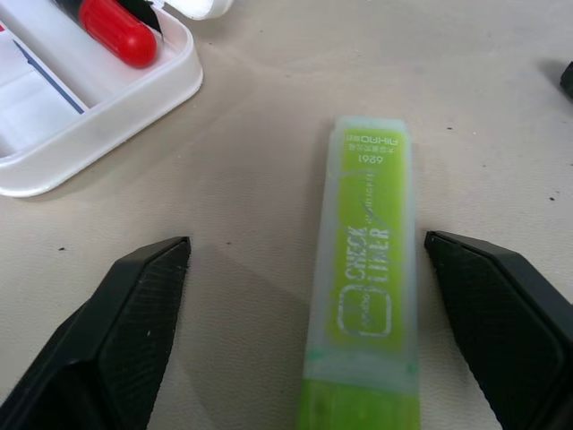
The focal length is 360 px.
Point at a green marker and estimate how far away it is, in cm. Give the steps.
Pixel: (369, 279)
Edge pixels: (314, 273), (414, 273)
Apparent size = 414 - 314 = 100 px
True size ≈ 2.4 cm
Distance from the camera = focal length · true size / apparent size = 360 · 2.4 / 100 = 8.6 cm
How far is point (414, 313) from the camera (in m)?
0.079
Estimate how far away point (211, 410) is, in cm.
8.2
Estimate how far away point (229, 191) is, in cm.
11.3
